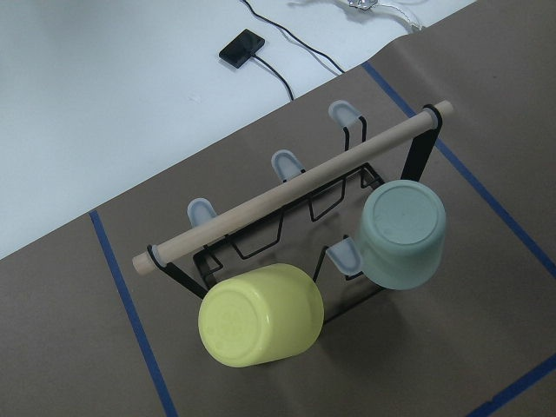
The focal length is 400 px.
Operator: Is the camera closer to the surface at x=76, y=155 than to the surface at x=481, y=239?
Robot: No
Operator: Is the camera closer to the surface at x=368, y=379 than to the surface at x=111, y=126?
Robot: Yes
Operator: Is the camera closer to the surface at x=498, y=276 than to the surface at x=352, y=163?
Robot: No
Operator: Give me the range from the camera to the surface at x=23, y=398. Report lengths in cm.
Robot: 42.1 cm
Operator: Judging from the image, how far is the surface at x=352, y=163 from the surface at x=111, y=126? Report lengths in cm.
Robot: 53.3 cm
